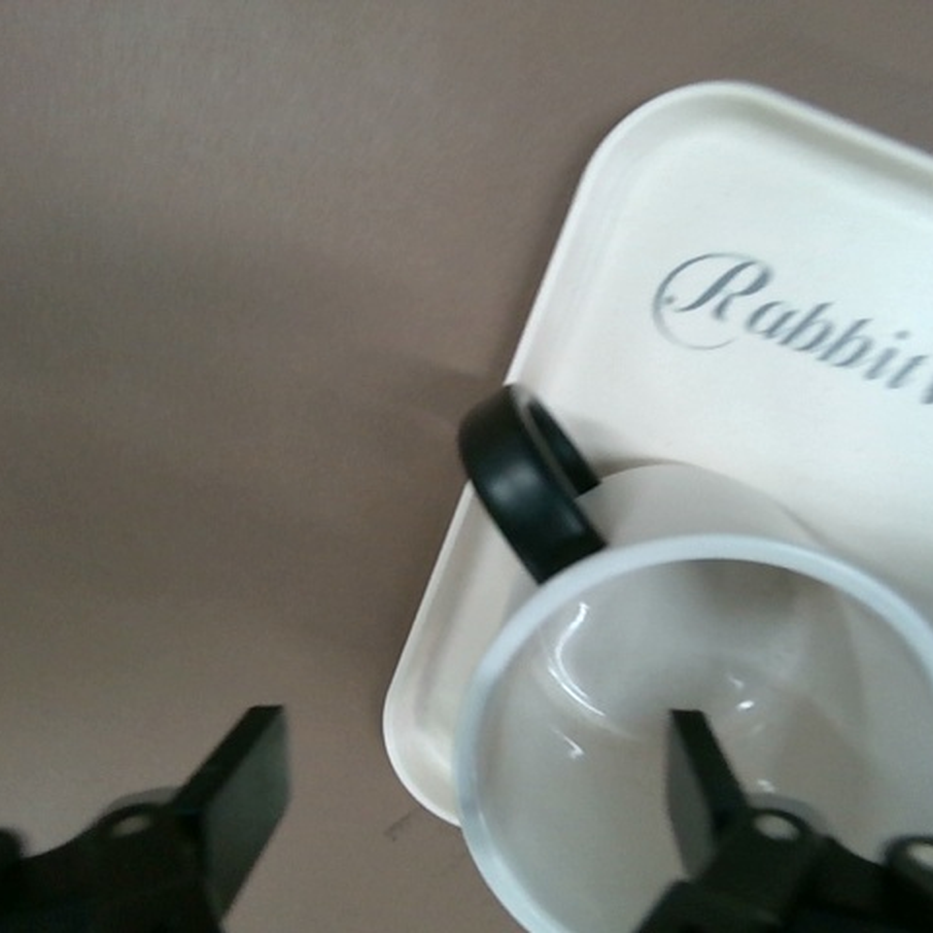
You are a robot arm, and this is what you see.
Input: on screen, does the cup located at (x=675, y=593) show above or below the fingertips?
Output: Above.
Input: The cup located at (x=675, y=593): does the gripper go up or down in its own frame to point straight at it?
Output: up
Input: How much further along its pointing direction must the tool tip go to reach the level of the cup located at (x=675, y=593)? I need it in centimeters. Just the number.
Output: 5.6
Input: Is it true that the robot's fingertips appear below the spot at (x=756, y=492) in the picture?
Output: Yes.
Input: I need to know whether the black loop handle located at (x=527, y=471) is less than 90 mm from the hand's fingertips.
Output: Yes.
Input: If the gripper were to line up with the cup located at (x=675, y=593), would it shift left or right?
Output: right
